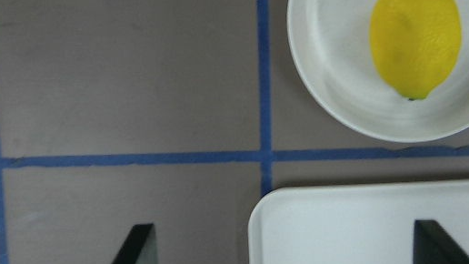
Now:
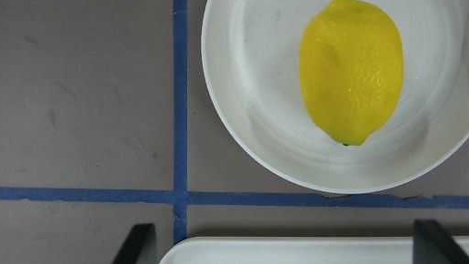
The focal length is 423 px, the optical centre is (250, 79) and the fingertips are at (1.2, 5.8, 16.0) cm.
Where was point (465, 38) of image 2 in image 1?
out of view
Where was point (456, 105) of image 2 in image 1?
out of view
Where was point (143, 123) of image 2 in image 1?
[233, 93]
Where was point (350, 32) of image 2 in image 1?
[419, 2]
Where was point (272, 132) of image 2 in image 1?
[344, 95]
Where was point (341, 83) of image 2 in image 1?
[413, 44]
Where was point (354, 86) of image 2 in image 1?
[423, 46]
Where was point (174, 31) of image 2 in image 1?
[258, 13]
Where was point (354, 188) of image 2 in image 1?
[417, 138]
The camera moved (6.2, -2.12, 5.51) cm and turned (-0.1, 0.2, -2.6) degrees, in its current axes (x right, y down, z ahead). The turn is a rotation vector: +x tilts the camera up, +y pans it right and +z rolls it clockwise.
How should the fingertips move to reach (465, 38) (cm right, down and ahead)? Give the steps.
Same point in image 1: out of view, so can't triangulate
Depth by eye ≈ 29.3 cm
Right of the camera = (x - centre x) * depth / focal length = (465 - 250) * 29.3 / 423 = 14.9 cm
Down from the camera = (y - centre y) * depth / focal length = (38 - 79) * 29.3 / 423 = -2.8 cm
Offset = (right, down, depth) - fingertips = (14.9, -2.8, 29.3) - (1.2, 5.8, 16.0) = (13.7, -8.6, 13.3) cm
If I closed now, would that point be between the fingertips? no
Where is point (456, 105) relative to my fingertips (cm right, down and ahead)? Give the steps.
Same point in image 1: out of view, so can't triangulate
Depth by eye ≈ 29.4 cm
Right of the camera = (x - centre x) * depth / focal length = (456 - 250) * 29.4 / 423 = 14.3 cm
Down from the camera = (y - centre y) * depth / focal length = (105 - 79) * 29.4 / 423 = 1.8 cm
Offset = (right, down, depth) - fingertips = (14.3, 1.8, 29.4) - (1.2, 5.8, 16.0) = (13.1, -4.0, 13.4) cm
If I closed now, would that point be between the fingertips? no
